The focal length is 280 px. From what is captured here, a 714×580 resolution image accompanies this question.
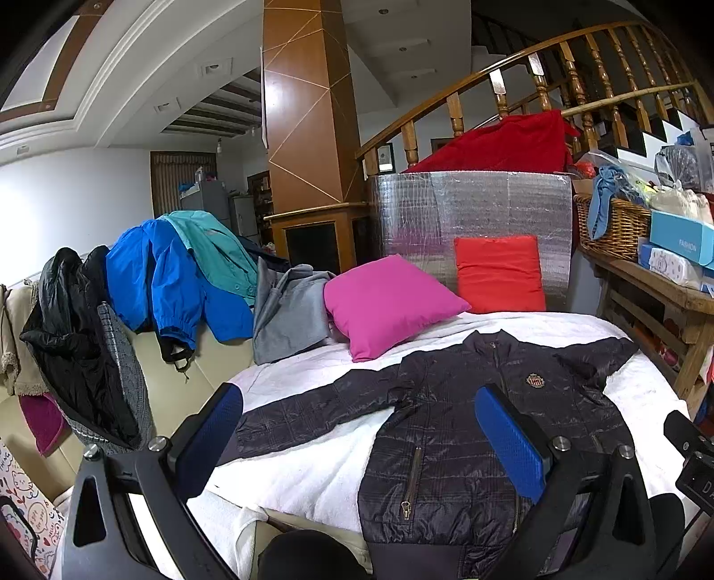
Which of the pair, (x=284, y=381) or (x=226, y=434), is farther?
(x=284, y=381)

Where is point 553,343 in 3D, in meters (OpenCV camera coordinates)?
(0.620, 0.119, 0.702)

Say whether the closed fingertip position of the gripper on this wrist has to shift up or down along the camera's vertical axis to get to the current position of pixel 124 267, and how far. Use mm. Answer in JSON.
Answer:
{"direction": "up", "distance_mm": 145}

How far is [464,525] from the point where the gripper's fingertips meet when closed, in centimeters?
35.5

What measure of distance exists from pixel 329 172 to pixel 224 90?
3109 millimetres

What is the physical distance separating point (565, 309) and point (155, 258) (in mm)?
1750

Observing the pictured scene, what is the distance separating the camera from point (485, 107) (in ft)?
10.679

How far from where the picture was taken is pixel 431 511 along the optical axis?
313 mm

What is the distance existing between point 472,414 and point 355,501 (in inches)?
11.31

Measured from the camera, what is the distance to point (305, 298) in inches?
38.19

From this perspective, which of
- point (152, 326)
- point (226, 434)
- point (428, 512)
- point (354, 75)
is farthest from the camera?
point (354, 75)

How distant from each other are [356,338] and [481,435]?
46.9 centimetres

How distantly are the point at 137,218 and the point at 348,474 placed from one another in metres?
4.531

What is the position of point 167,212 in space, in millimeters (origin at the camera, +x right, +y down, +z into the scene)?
(-3159, -1561, 3593)

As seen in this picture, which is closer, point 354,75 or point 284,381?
point 284,381

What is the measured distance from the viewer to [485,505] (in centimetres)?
29.3

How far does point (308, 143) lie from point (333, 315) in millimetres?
840

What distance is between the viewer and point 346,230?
1.222 m

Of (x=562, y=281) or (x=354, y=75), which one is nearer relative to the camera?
(x=562, y=281)

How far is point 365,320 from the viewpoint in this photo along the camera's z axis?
2.702ft

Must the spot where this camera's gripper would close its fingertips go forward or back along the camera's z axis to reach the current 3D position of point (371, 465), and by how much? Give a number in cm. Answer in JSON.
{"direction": "forward", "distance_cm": 28.0}

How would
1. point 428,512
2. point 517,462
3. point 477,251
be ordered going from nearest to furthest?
point 517,462 < point 428,512 < point 477,251

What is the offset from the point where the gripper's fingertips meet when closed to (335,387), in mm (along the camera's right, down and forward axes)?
(-51, 164, 522)

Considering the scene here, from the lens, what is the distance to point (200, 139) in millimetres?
3760

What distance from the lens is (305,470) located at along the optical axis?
17.27 inches

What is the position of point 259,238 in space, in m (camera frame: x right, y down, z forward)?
(-1.870, -1.301, 4.911)

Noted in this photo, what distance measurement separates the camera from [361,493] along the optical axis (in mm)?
367
